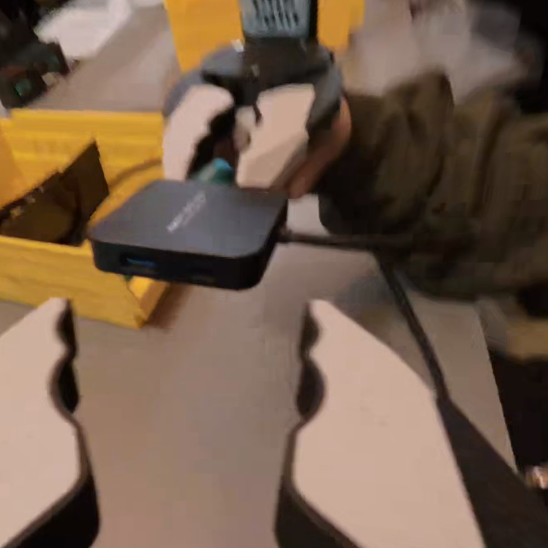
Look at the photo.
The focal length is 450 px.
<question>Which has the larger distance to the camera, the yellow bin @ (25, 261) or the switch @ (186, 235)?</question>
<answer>yellow bin</answer>
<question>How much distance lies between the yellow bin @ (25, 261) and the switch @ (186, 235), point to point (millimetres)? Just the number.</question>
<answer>277</answer>
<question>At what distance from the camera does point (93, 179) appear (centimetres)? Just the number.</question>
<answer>51.8</answer>
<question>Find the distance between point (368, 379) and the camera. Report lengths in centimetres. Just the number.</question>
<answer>9.7</answer>
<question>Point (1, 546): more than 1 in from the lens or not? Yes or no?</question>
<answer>Yes.</answer>
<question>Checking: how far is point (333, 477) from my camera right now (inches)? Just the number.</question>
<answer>2.8</answer>
